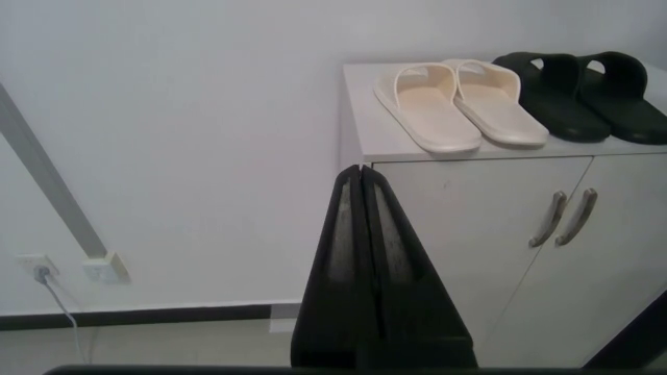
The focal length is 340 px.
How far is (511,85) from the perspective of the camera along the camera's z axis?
0.37 meters

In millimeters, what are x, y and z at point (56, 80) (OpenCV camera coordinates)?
(-390, -161, 480)

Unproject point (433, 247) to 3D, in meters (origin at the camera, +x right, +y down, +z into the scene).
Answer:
(0.118, 0.062, 0.387)

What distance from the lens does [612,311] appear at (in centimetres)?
51.9

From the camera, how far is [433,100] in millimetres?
359

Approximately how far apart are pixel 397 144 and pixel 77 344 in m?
0.92

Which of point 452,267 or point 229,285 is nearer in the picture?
point 452,267

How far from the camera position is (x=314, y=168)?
1.968ft

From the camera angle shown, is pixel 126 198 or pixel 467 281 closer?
pixel 467 281

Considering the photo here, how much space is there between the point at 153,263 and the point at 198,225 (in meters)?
0.15

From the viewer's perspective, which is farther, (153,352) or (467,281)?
(153,352)

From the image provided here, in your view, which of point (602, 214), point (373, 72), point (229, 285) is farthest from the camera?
point (229, 285)

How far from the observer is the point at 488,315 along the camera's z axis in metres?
0.50

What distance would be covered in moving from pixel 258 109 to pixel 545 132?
0.39 m

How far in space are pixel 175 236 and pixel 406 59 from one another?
0.54 metres

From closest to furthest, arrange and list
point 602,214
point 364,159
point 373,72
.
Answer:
1. point 364,159
2. point 602,214
3. point 373,72

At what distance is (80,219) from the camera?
62.4 cm

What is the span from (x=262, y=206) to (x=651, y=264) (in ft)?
1.96

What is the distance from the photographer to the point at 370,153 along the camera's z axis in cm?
30.0

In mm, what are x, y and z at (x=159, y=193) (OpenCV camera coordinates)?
(-306, 0, 609)

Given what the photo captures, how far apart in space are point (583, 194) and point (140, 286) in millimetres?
834

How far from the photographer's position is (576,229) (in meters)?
0.37

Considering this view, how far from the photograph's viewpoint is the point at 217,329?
0.84 meters
